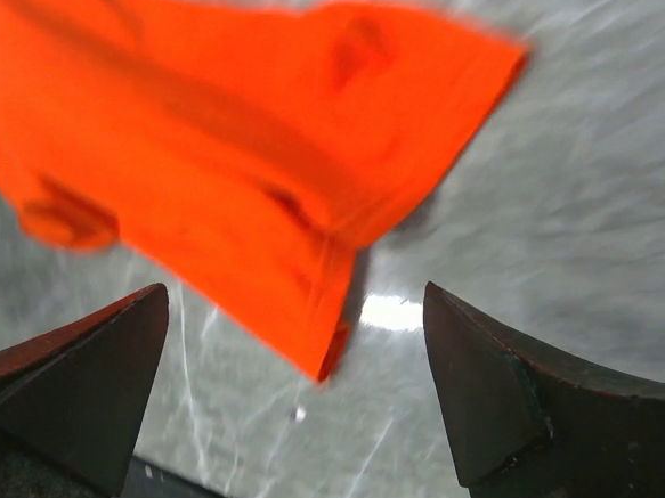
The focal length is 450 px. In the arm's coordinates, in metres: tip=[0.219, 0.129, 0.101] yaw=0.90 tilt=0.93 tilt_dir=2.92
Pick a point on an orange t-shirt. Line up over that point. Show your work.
Orange t-shirt: pixel (233, 139)
Where the gripper would land: (393, 264)
Gap right in the image ~ -0.084 m
Gap up in the image ~ 0.066 m
Image right, in the arm's axes = (cos(yaw), sin(yaw)) = (cos(0.90), sin(0.90)) = (0.622, 0.783)
Image up, in the arm's axes = (-sin(yaw), cos(yaw)) = (-0.783, 0.622)
Move = gap right * image right + gap up * image up = -0.084 * (0.622, 0.783) + 0.066 * (-0.783, 0.622) = (-0.104, -0.025) m
Goal = tip + move = (0.219, 0.129) + (-0.104, -0.025) = (0.115, 0.104) m
Length of the move = sqrt((-0.104)**2 + (-0.025)**2) = 0.107 m
Lined up before moving (within 0.02 m)? 0.107 >= 0.02, so no
